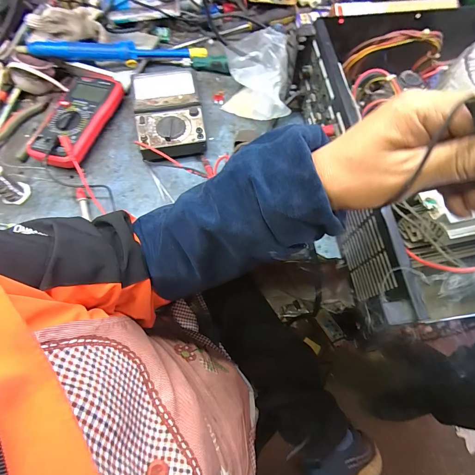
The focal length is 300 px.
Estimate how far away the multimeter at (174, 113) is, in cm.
50.7
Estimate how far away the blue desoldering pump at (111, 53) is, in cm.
55.1
